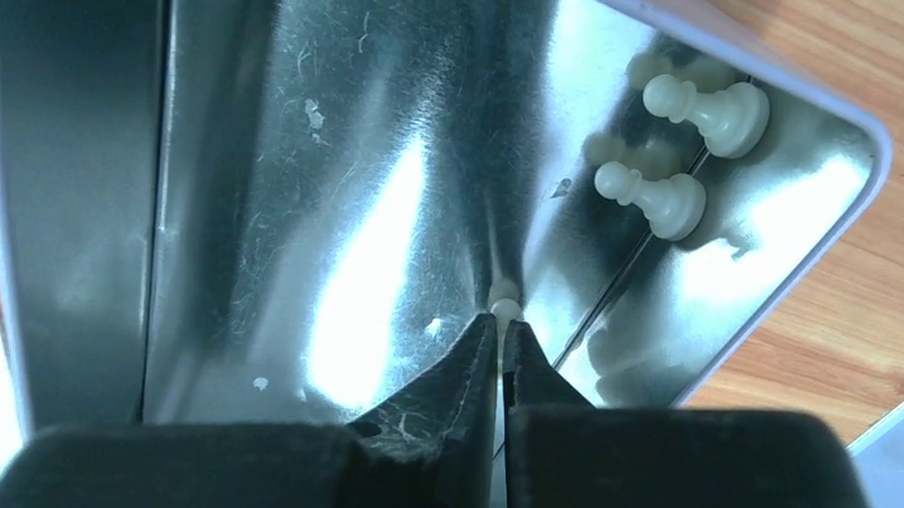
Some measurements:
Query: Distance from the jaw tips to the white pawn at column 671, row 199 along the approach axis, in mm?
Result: Approximately 11 mm.
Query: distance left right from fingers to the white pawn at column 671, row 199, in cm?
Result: My estimate is 4.1 cm right.
